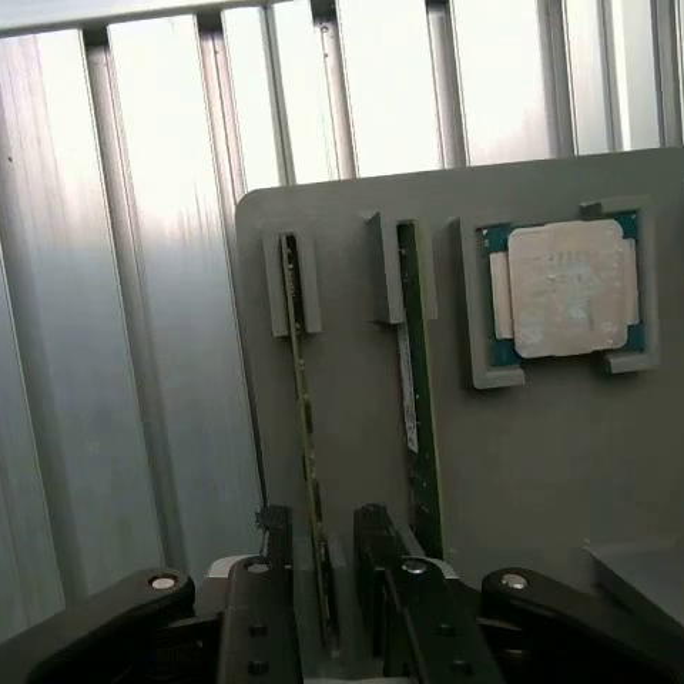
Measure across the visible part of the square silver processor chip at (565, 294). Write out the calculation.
Real size ≈ 4.3 cm
Endpoints: (560, 223), (570, 354)
Size in pixels = √((570 − 560)² + (354 − 223)²) = 131 px
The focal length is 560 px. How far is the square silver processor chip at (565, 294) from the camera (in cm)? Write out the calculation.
Distance = focal length × real size ÷ size in pixels = 560 × 4.3 ÷ 131 = 18.4 cm
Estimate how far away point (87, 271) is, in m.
0.20
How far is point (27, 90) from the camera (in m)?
0.20
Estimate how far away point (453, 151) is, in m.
0.20
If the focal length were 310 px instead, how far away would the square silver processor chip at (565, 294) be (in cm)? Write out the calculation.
Distance = focal length × real size ÷ size in pixels = 310 × 4.3 ÷ 131 = 10.2 cm
